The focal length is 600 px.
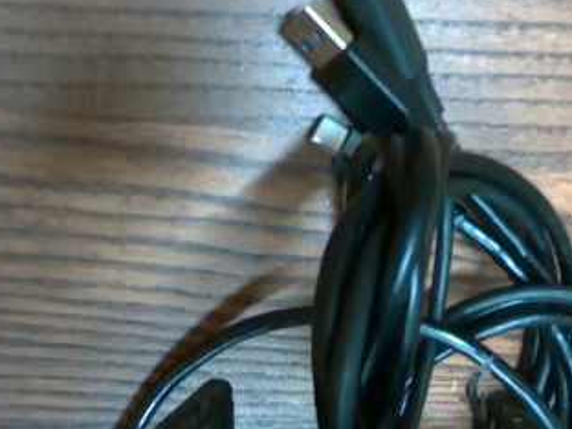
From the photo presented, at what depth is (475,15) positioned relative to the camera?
0.474 ft

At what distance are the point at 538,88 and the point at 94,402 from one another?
13.7 centimetres

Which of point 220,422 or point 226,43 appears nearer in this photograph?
point 220,422

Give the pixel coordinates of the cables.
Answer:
(389, 277)

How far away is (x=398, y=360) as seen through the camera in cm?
9.1

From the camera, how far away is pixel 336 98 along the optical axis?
0.467 feet

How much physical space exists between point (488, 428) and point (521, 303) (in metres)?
0.058

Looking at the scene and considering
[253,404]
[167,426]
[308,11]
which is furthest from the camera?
[253,404]

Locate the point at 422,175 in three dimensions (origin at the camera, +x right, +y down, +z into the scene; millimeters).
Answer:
(22, -6, 94)

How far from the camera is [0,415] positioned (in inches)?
5.86

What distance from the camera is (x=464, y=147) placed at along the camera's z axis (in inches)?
5.93

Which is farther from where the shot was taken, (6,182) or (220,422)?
(6,182)

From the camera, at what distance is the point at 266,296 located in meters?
0.151

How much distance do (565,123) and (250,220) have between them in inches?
3.47

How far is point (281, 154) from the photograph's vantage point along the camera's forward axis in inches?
5.71

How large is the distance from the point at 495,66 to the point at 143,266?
0.101 m

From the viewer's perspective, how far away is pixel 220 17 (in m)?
0.137

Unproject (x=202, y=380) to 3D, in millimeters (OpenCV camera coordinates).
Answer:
(-20, 41, 154)
